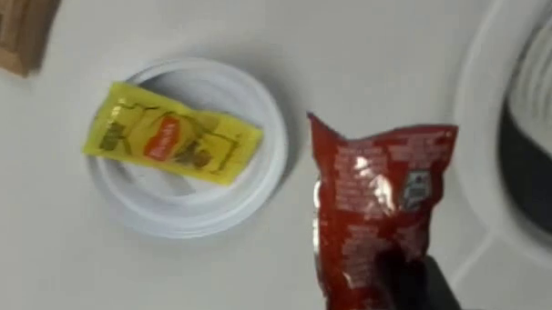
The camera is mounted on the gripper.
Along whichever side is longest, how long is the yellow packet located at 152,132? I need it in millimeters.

Approx. 79 millimeters

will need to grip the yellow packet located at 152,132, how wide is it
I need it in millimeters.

Approx. 34 millimeters

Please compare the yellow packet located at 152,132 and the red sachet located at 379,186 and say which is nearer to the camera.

The red sachet

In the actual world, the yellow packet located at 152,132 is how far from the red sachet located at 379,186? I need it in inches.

Approx. 7.3 inches

